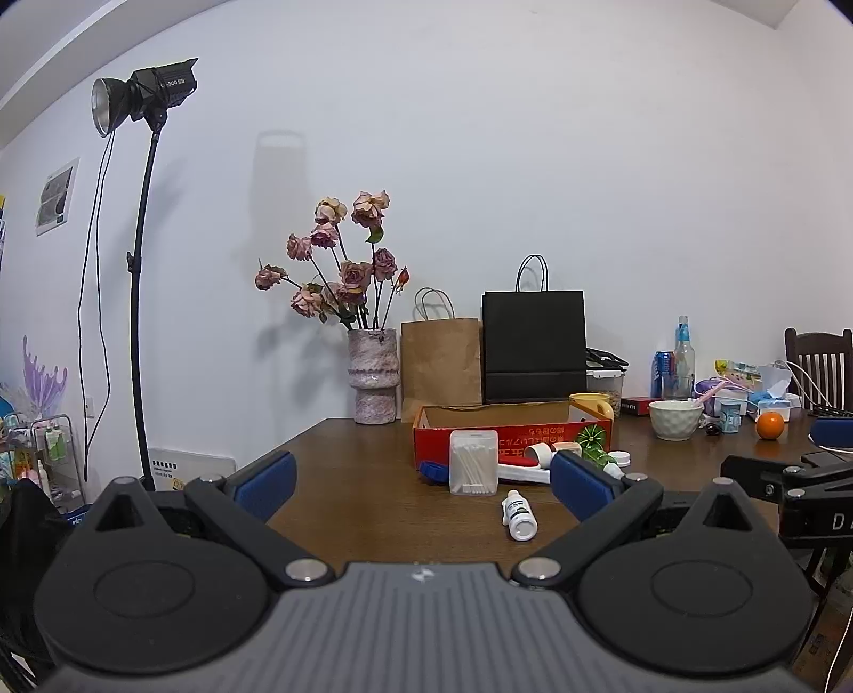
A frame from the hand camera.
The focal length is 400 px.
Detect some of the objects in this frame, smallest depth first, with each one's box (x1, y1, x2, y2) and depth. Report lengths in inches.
- white bottle: [502, 489, 538, 541]; 15.0 in
- clear plastic container: [449, 429, 498, 495]; 19.8 in
- white bowl: [649, 400, 703, 441]; 26.0 in
- red cardboard box: [413, 401, 612, 466]; 33.0 in
- red cardboard box: [621, 397, 659, 416]; 36.4 in
- clear plastic container: [587, 369, 625, 417]; 36.5 in
- black paper bag: [482, 255, 586, 404]; 37.1 in
- clear glass bottle: [673, 315, 696, 399]; 37.4 in
- blue can: [650, 351, 674, 398]; 37.9 in
- marble flower vase: [348, 329, 400, 425]; 38.3 in
- brown paper bag: [400, 287, 481, 422]; 39.9 in

